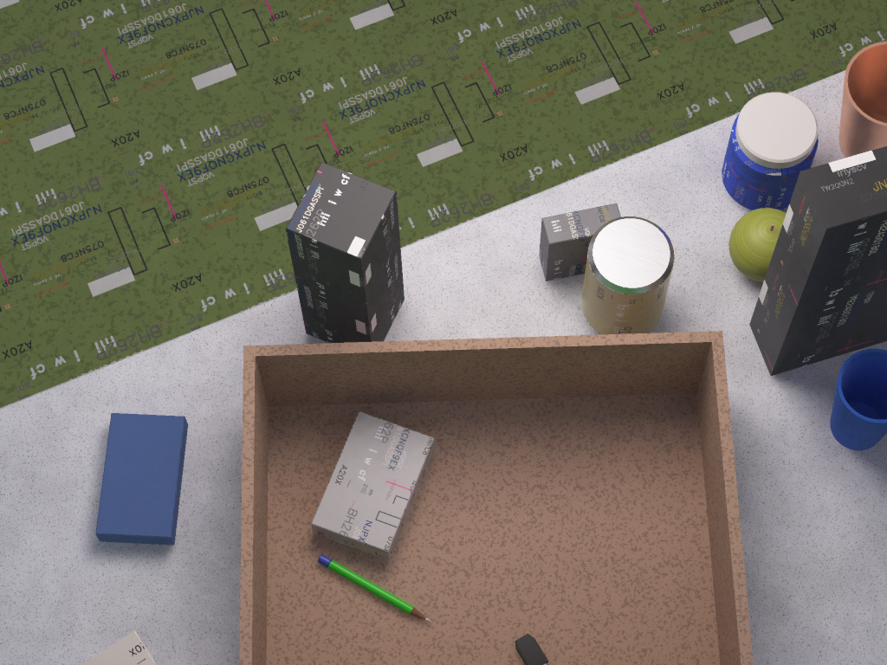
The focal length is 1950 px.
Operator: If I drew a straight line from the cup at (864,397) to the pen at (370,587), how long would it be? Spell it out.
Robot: Forty-six centimetres
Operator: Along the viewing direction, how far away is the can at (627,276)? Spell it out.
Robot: One hundred sixty-six centimetres
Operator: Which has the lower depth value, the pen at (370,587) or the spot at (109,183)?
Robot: The pen at (370,587)
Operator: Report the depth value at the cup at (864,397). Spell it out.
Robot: One hundred seventy-two centimetres
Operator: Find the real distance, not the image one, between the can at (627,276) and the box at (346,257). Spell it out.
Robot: Twenty-five centimetres
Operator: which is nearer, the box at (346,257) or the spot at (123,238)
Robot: The box at (346,257)
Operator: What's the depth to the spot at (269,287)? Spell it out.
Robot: Two hundred fifty-four centimetres
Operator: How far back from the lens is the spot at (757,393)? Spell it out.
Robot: One hundred seventy-three centimetres
